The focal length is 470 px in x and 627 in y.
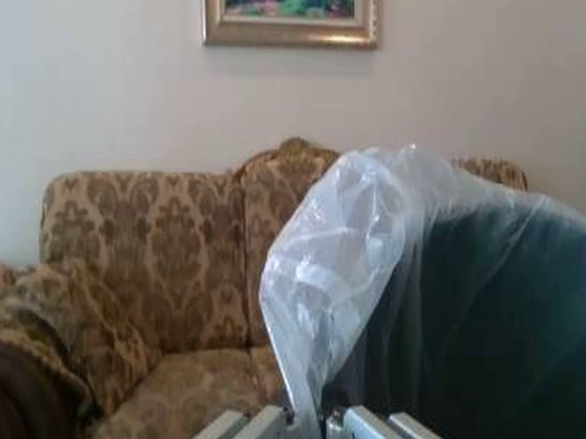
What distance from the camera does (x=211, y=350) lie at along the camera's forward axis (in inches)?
67.57

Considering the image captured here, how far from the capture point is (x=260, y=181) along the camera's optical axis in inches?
73.85

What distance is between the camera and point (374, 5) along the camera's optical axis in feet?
7.215

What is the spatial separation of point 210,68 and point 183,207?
0.555 m

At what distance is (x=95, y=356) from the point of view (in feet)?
4.143

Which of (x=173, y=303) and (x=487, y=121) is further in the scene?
(x=487, y=121)

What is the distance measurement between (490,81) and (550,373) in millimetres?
2341

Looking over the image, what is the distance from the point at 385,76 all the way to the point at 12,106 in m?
1.636

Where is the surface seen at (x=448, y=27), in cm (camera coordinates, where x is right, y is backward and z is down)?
(75.5, -231.8, -70.0)

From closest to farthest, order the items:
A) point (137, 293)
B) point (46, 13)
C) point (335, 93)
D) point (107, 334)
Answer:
point (107, 334) → point (137, 293) → point (46, 13) → point (335, 93)

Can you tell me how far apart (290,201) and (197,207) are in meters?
0.364

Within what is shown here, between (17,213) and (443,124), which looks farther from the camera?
(443,124)

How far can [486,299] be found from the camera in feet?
0.912

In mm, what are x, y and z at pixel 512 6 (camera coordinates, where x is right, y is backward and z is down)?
(1094, -2391, -801)

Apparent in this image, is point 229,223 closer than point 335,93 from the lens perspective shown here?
Yes

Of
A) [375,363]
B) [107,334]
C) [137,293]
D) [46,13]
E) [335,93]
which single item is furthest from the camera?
[335,93]

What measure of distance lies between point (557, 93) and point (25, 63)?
253.9cm

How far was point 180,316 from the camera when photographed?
5.599ft

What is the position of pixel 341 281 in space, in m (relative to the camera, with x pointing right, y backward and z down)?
(0.022, -0.219, 0.022)

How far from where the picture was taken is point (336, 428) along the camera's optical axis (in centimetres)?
19.3

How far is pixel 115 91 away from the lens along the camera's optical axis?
197.1 cm

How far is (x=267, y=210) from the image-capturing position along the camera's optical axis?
1.854 meters

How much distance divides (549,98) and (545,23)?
0.931ft
